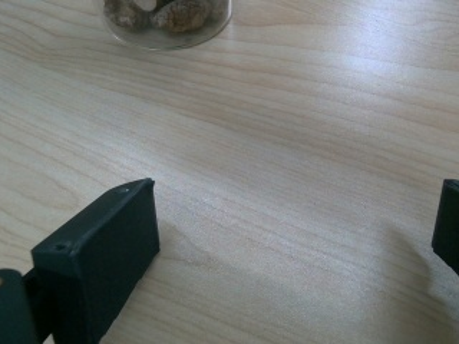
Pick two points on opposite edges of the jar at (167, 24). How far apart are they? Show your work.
Actual span: about 5.4 cm
Edges: (105, 24), (225, 24)
Span in the image = 225 - 105 = 120 px
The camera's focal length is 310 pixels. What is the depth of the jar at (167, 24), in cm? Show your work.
Depth = focal length * actual span / span in the image = 310 * 5.4 / 120 = 13.9 cm
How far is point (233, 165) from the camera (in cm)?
11.4
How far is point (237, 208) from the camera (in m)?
0.106
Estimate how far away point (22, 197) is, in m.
0.103
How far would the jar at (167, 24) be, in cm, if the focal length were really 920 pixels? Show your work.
Depth = focal length * actual span / span in the image = 920 * 5.4 / 120 = 41.4 cm
